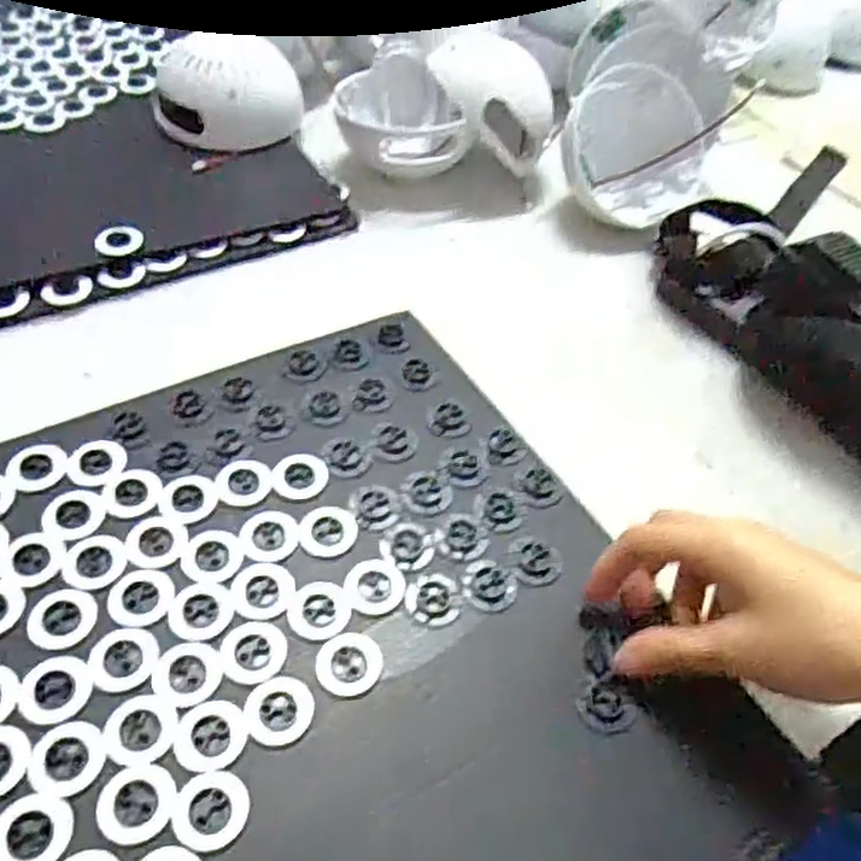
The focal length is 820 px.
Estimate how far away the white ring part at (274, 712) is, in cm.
35.3
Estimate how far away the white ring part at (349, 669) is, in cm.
36.7
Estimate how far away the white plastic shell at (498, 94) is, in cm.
61.3
